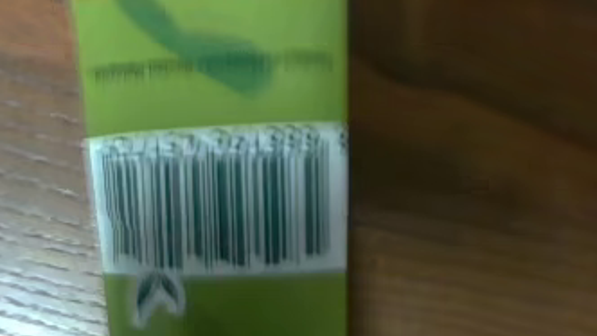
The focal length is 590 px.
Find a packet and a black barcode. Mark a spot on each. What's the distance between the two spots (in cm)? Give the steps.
Packet: at (209, 26), depth ~ 7.8 cm
Black barcode: at (220, 198), depth ~ 8.2 cm
Offset across the image ~ 2.3 cm
Depth offset = 8.2 - 7.8 = 0.4 cm
Total distance = sqrt(offset across the image**2 + depth offset**2) = sqrt(2.3**2 + 0.4**2) = 2.3 cm
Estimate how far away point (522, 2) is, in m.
0.133
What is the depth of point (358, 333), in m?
0.147
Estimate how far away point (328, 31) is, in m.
0.079
